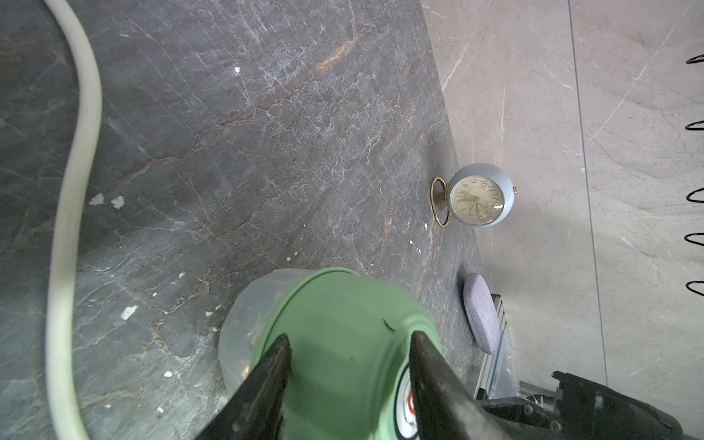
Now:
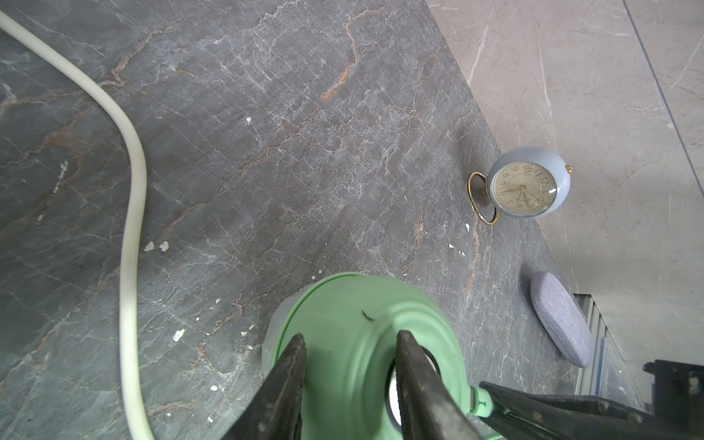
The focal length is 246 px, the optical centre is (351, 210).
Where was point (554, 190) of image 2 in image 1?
[501, 207]
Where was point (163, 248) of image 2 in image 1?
[116, 204]
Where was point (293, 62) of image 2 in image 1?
[292, 18]
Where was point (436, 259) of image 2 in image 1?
[398, 253]
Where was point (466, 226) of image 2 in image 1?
[425, 225]
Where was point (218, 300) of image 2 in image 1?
[182, 275]
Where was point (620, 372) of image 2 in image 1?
[509, 357]
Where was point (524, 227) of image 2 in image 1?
[466, 233]
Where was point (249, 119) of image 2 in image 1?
[237, 69]
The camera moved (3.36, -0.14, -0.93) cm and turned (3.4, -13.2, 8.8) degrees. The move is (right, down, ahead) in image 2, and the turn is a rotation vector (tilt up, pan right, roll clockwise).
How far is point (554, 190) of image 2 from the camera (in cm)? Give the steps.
Match in image 1: (501, 207)
Lens distortion: small
Without the rotation = (501, 207) rotated by (-3.4, 13.2, -8.8) degrees = (591, 190)
Parallax in x = 591 - 554 = 37 px
Pixels from centre = 591 - 351 = 240 px
Depth = (focal length * move right - pixels from centre * move ahead) / parallax = (246 * 3.36 - 240 * (-0.93)) / 37 = (826.56 - (-223.2)) / 37 = 1049.76 / 37 = 28.4 cm
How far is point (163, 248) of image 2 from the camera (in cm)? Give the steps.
Match in image 1: (116, 204)
Lens distortion: small
Without the rotation = (116, 204) rotated by (-3.4, 13.2, -8.8) degrees = (208, 245)
Parallax in x = 208 - 163 = 45 px
Pixels from centre = 208 - 351 = -143 px
Depth = (focal length * move right - pixels from centre * move ahead) / parallax = (246 * 3.36 - (-143) * (-0.93)) / 45 = (826.56 - 132.99) / 45 = 693.57 / 45 = 15.4 cm
